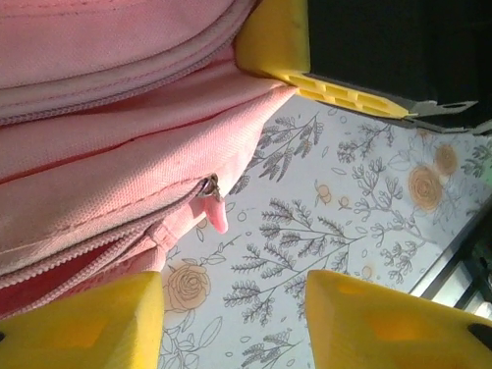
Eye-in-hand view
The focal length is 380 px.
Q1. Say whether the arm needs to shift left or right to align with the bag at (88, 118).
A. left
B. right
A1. A

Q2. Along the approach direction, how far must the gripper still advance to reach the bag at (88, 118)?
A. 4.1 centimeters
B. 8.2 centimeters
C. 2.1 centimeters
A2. A

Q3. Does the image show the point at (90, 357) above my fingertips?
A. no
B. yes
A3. A

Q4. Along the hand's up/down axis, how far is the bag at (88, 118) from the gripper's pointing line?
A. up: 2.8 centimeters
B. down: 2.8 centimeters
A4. A

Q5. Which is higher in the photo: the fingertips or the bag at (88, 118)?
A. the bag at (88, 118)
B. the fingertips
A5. A

